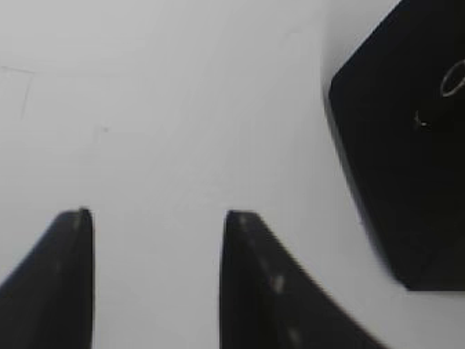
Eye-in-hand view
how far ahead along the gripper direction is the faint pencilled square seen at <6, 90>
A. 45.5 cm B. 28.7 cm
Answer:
B.
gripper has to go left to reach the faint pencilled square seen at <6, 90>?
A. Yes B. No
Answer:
A.
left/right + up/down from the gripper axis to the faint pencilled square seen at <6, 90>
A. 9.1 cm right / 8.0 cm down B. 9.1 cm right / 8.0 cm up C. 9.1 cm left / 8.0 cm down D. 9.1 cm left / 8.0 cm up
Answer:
C.
